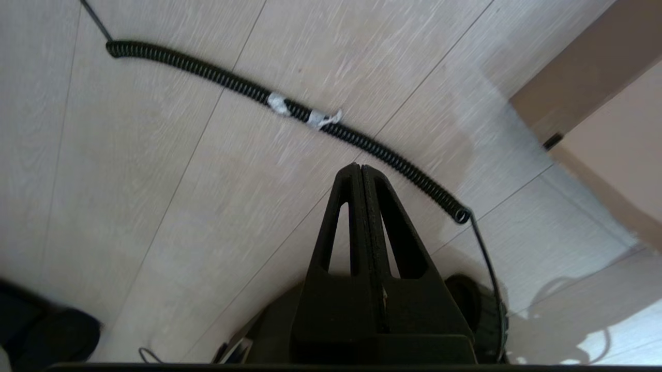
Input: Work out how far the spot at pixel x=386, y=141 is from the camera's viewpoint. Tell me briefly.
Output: Approximately 442 millimeters.
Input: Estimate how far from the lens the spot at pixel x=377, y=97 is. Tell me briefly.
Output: I'd say 411 millimeters.
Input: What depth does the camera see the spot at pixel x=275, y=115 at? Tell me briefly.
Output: It's roughly 457 millimeters from the lens.
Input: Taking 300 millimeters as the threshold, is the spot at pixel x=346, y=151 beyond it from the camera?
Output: Yes.
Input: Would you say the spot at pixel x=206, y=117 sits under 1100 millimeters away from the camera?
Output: Yes.
